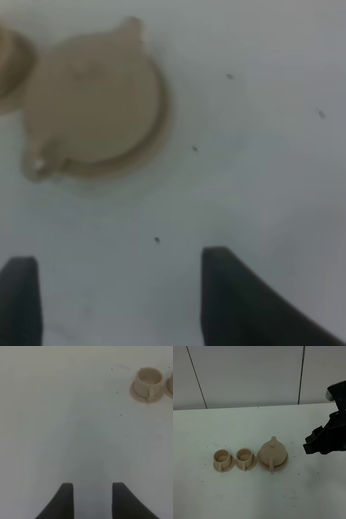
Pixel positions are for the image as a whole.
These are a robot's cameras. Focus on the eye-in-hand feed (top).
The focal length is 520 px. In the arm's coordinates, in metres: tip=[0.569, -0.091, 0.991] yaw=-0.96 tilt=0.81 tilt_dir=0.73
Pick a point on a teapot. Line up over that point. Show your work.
Teapot: pixel (95, 99)
Going straight down, the gripper lands at: (133, 331)
Gap right in the image ≈ -0.016 m
Gap up in the image ≈ 0.132 m
Image right, in the arm's axes = (cos(yaw), sin(yaw)) = (cos(-0.96), sin(-0.96)) = (0.574, -0.819)
Image up, in the arm's axes = (-sin(yaw), cos(yaw)) = (0.819, 0.574)
Move = gap right × image right + gap up × image up = -0.016 × (0.574, -0.819) + 0.132 × (0.819, 0.574) = (0.099, 0.089) m
New position = tip + move = (0.569, -0.091) + (0.099, 0.089) = (0.668, -0.002) m
Distance to move = √(0.099² + 0.089²) = 0.133 m
Lined up to begin with (within 0.02 m)? 0.133 ≥ 0.02, so no
